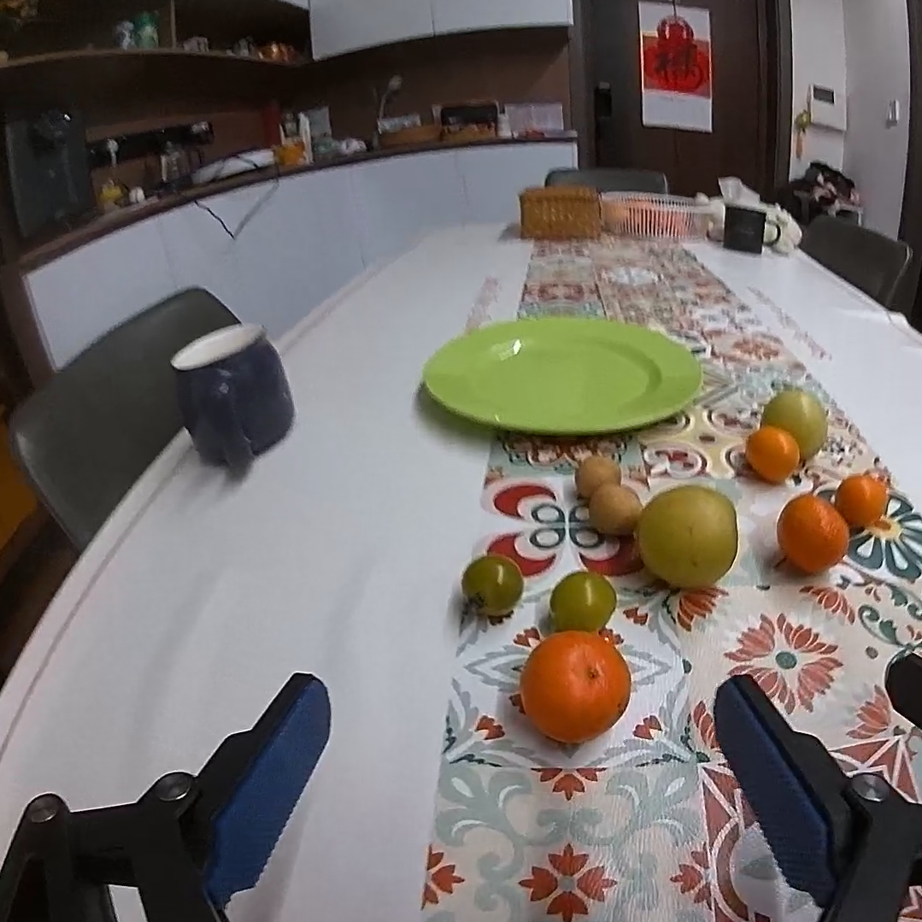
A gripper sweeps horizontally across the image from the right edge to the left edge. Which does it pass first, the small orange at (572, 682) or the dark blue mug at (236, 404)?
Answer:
the small orange
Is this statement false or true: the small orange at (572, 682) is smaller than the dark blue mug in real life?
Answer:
true
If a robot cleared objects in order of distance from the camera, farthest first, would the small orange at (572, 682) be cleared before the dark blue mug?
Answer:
no
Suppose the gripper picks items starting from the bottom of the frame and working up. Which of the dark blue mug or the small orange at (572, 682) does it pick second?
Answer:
the dark blue mug
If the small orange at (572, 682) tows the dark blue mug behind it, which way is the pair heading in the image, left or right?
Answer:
right
